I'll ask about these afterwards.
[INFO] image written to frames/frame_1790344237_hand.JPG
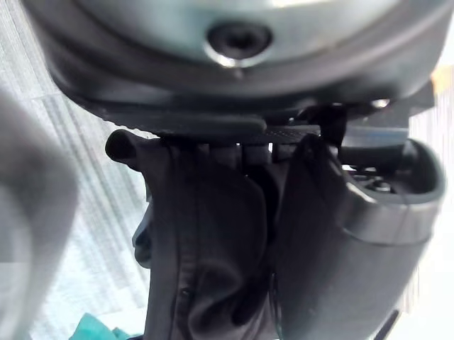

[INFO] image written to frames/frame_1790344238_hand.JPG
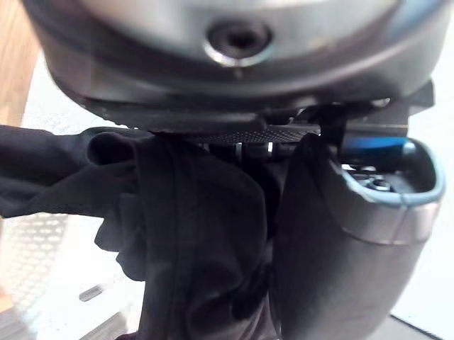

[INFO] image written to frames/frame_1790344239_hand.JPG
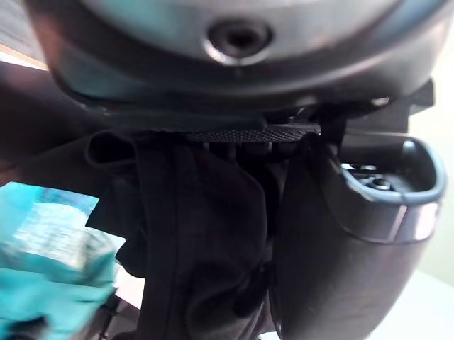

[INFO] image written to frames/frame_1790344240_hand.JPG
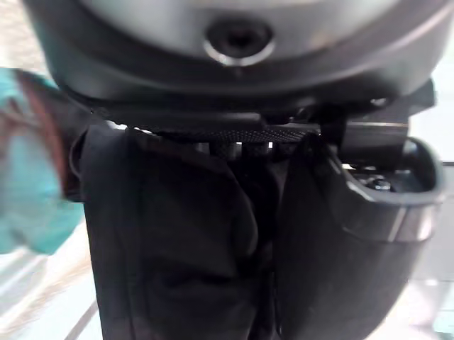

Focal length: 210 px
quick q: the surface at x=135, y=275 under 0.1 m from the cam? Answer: yes
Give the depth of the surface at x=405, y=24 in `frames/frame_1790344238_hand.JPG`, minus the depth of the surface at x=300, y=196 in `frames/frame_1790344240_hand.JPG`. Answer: -0.029 m
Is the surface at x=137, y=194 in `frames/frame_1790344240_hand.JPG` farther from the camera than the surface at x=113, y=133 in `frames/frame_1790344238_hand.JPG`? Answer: no
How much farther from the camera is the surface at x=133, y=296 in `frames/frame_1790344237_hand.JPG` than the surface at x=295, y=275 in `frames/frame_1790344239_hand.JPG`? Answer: 0.618 m
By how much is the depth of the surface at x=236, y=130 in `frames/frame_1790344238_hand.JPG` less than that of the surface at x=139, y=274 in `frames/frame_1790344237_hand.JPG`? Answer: 0.620 m
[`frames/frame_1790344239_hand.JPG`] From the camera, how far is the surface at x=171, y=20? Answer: roughly 0.037 m
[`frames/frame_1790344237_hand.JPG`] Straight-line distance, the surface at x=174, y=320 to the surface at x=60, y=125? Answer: roughly 0.609 m
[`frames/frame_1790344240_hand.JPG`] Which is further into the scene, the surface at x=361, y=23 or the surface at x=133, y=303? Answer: the surface at x=133, y=303
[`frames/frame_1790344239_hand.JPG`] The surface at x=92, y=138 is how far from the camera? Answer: roughly 0.101 m
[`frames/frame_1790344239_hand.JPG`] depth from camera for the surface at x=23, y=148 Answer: roughly 0.155 m
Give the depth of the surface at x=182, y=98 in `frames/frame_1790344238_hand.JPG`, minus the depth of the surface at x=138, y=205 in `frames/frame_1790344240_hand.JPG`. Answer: -0.024 m
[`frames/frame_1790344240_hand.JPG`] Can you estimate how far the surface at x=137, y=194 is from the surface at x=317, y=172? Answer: roughly 0.060 m
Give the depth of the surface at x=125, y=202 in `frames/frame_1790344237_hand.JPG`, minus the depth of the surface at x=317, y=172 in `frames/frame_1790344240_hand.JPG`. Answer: 0.558 m
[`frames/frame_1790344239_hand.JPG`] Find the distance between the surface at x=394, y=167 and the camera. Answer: roughly 0.056 m
